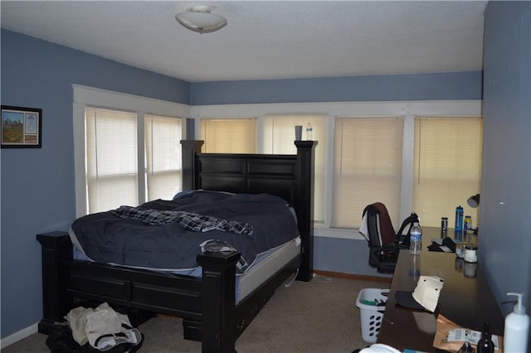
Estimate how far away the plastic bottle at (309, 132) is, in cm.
508.2
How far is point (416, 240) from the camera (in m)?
3.031
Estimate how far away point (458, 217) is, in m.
4.004
